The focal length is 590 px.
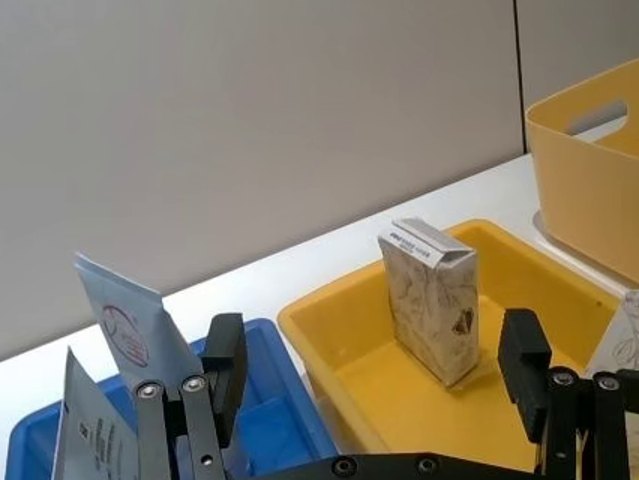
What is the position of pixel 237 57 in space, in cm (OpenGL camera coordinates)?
(-7.1, 16.1, -53.1)

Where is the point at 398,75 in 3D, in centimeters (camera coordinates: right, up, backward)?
(8.1, 16.7, -60.5)

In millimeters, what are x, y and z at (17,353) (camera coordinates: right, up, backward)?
(-287, -108, -570)

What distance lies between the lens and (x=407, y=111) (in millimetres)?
628

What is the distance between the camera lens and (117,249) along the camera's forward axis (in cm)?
56.4

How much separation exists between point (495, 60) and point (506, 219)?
18.0 cm

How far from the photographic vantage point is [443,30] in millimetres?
602

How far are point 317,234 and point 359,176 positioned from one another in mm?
78

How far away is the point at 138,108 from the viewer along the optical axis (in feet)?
1.694

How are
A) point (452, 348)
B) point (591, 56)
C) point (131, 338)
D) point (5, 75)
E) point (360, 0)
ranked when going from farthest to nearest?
point (591, 56) > point (360, 0) > point (5, 75) > point (452, 348) > point (131, 338)

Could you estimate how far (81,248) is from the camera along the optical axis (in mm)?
550

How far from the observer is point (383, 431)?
1.305 ft

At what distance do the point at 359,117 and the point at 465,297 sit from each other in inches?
11.53

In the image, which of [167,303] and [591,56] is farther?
[591,56]

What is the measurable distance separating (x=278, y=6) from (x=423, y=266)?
0.958ft

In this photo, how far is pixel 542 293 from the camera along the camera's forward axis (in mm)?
407

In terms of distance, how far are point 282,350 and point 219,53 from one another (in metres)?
0.272

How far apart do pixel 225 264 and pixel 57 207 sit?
0.169m

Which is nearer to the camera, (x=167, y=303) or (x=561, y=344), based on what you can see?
(x=561, y=344)

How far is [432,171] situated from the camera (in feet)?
2.228

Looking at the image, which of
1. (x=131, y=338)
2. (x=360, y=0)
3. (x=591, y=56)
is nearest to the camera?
(x=131, y=338)

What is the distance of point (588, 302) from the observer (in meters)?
0.363

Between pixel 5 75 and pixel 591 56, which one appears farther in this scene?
pixel 591 56
